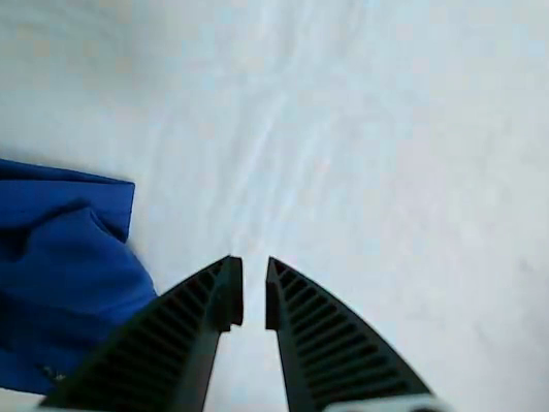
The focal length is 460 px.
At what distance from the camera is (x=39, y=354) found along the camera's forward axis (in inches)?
7.74

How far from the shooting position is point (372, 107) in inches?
6.69

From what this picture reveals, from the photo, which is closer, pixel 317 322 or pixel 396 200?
pixel 317 322

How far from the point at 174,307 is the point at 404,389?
53 millimetres

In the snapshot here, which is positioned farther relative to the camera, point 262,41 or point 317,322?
point 262,41

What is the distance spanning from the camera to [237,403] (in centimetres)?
22.9

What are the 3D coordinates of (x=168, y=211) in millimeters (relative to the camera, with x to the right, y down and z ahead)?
(-42, 2, 185)

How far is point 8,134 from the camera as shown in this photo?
171mm

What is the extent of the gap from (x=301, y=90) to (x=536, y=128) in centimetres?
8.8

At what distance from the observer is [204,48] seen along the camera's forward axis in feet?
0.525

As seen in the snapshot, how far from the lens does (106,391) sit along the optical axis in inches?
3.26

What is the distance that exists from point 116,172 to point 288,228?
71 mm

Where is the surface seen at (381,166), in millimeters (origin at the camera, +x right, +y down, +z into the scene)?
(41, -15, 180)

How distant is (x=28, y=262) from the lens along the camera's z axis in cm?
16.1

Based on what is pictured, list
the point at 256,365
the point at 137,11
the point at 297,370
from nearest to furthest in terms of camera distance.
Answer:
the point at 297,370
the point at 137,11
the point at 256,365

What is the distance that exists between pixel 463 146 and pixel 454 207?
0.025 m

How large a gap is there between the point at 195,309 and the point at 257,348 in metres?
0.113

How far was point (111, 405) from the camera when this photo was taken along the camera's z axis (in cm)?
8.0

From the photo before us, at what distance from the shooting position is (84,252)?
16.9 cm

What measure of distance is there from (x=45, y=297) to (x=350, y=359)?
121 mm

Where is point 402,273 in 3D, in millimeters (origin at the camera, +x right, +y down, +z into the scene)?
(55, 29, 200)

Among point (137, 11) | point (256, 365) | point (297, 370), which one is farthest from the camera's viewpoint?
point (256, 365)

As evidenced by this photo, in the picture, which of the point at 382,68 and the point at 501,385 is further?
the point at 501,385
